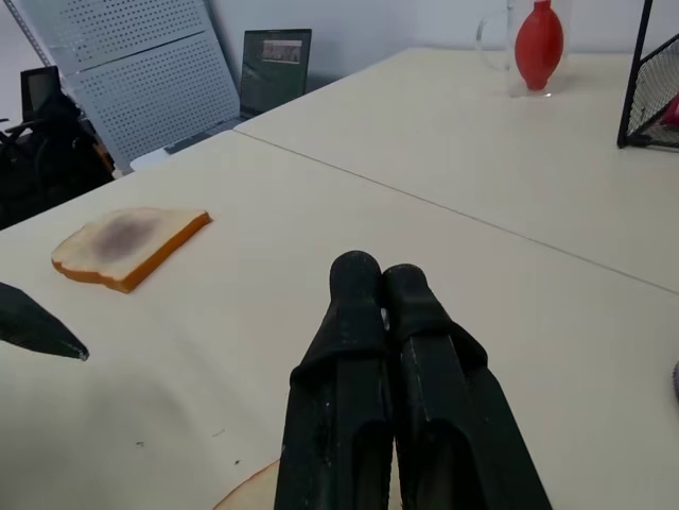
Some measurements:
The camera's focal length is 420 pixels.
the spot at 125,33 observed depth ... 1214 millimeters
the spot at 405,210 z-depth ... 341 millimeters
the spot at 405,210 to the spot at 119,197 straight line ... 379 millimeters
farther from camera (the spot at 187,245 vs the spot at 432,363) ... the spot at 187,245
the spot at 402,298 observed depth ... 83 millimeters
